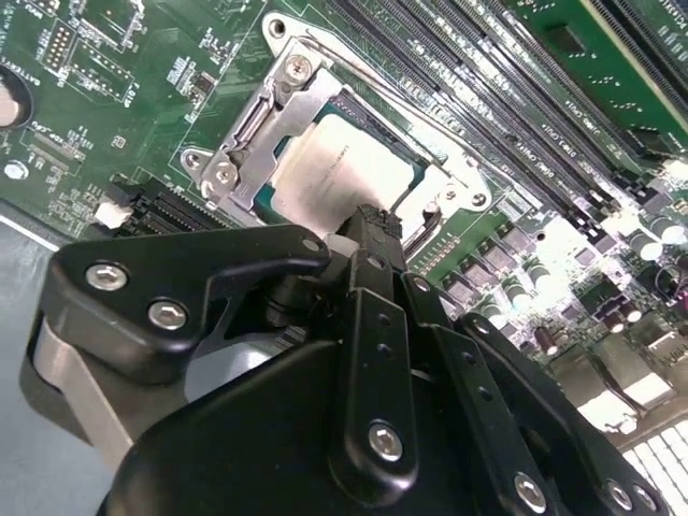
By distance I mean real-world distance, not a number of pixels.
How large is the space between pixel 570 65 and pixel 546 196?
4.7 cm

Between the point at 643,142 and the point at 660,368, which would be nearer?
the point at 643,142

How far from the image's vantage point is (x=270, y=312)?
0.107 metres

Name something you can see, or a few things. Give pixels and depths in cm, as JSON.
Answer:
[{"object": "cpu cover", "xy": [251, 142], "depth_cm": 15.0}]

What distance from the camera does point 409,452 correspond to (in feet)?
0.209

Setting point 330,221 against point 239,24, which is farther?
point 330,221

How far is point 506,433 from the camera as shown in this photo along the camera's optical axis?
0.075 metres

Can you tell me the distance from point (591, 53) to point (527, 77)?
0.98 inches

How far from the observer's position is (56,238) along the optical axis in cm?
17.6

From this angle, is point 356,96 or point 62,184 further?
point 62,184

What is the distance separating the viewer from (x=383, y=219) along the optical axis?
151 mm

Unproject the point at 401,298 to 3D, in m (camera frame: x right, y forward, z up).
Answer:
(0.017, 0.119, -0.012)

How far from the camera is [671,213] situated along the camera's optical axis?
0.546ft

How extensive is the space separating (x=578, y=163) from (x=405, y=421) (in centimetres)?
13.0

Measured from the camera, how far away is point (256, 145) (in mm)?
151

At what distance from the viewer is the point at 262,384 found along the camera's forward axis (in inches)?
2.77

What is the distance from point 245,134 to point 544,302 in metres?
0.144

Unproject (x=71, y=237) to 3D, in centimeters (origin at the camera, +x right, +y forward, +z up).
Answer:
(-11.4, 17.8, 0.8)
